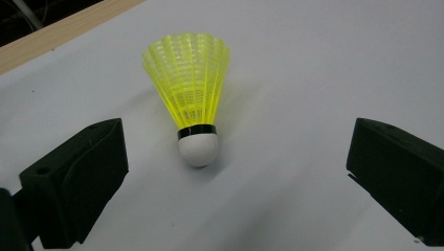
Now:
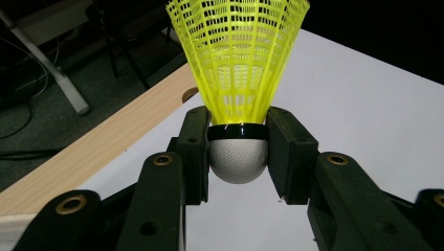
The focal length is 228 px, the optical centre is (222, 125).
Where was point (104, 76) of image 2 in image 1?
hidden
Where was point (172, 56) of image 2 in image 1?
hidden
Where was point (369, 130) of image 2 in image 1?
[391, 32]
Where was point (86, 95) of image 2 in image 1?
hidden
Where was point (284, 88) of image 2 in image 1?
out of view
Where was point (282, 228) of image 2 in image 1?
[249, 142]
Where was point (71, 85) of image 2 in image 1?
hidden
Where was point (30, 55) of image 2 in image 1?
[17, 12]
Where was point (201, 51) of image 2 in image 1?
moved
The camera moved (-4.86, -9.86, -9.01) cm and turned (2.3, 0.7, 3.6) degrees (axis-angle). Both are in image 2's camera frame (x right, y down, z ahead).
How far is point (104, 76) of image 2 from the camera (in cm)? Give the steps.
Match in image 1: hidden, so can't triangulate
Depth by eye ≈ 143.1 cm
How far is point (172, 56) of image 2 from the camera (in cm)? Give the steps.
Match in image 1: hidden, so can't triangulate
Depth by eye ≈ 142.9 cm
